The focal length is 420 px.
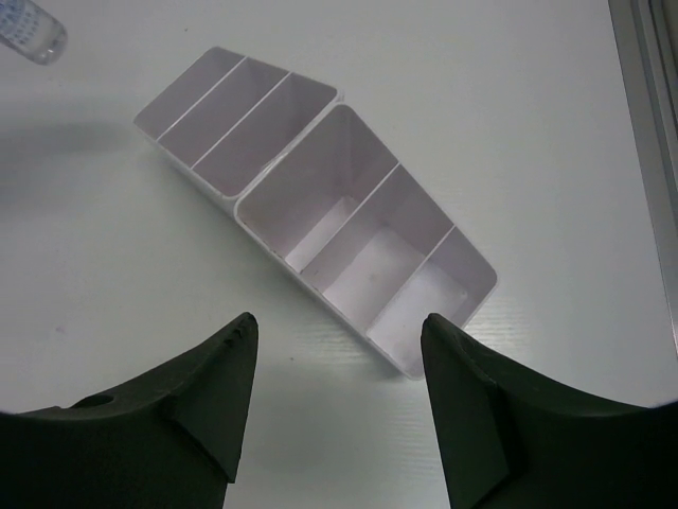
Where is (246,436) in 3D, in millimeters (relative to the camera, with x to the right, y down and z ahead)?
(-77, 140, 325)

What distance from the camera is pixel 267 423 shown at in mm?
327

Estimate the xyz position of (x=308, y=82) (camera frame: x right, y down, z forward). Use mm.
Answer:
(-23, -112, 265)

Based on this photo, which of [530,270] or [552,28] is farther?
[552,28]

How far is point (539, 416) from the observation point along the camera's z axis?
0.200ft

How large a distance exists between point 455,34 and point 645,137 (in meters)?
0.207

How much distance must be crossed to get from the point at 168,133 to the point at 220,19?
205mm

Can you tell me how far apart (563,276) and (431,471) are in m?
0.192

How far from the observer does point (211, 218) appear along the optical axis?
0.371 meters

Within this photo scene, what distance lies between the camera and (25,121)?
40.2cm

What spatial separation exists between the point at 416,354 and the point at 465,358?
0.801 feet

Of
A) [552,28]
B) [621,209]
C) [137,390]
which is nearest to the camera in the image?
[137,390]

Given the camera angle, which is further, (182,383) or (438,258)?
(438,258)

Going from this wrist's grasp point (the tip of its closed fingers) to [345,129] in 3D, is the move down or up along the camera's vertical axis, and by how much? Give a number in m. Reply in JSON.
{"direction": "up", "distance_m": 0.103}

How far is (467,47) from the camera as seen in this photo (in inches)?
16.10

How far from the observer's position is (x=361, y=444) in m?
0.322

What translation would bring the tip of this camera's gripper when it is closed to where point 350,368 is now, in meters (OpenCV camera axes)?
(0.007, 0.066, 0.187)

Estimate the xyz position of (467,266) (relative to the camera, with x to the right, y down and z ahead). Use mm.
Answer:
(91, 7, 307)

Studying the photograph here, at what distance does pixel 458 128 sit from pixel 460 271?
0.146 metres

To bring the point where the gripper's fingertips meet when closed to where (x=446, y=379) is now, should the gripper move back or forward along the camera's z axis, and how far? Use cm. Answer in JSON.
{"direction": "back", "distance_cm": 3.5}

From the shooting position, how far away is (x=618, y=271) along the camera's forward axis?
350mm

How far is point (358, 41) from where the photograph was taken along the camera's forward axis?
414mm

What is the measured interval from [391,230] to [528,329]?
0.139 m

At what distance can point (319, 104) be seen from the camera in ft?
0.888

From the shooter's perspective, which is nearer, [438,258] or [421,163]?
[438,258]

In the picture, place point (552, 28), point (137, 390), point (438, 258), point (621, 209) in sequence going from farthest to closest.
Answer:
point (552, 28)
point (621, 209)
point (438, 258)
point (137, 390)

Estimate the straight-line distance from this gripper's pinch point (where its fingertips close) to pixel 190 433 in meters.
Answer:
0.073
